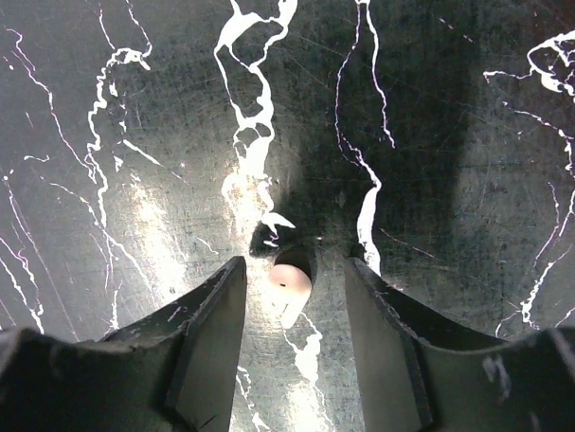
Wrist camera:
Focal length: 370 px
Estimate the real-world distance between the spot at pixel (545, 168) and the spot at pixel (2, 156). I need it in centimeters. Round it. Around 22 centimeters.
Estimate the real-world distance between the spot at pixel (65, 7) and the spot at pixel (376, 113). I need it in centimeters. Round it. Around 12 centimeters.
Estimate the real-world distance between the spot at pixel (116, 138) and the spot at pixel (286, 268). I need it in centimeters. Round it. Around 9 centimeters.
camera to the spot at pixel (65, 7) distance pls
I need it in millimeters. That's 139 millimeters.
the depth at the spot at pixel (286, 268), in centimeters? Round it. 15 centimeters.
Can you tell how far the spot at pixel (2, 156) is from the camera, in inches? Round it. Looks like 7 inches.
